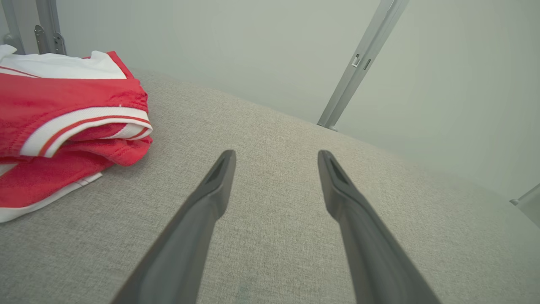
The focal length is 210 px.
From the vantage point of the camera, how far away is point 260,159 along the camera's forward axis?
284 millimetres

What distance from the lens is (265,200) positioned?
233 mm

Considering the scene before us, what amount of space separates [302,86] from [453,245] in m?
0.57

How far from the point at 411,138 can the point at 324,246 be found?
29.71 inches

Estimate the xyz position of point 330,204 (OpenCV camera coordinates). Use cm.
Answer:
(2.5, 2.5, 8.5)

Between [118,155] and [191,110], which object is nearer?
[118,155]

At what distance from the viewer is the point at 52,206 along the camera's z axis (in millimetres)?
161

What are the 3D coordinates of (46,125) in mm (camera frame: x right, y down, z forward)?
(-160, -14, 140)

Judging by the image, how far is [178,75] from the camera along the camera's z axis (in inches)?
28.35

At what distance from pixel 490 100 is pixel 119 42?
4.160 feet

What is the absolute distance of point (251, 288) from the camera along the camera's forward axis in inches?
6.48

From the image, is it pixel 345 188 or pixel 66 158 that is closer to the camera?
pixel 345 188

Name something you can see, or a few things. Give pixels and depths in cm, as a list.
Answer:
- garment (63, 122): 14.7 cm

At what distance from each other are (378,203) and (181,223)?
0.961 ft

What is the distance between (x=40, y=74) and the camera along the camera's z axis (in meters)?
0.19

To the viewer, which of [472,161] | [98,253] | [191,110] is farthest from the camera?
[472,161]

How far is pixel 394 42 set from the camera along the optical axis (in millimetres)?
605

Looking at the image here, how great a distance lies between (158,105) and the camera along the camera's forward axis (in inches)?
12.34
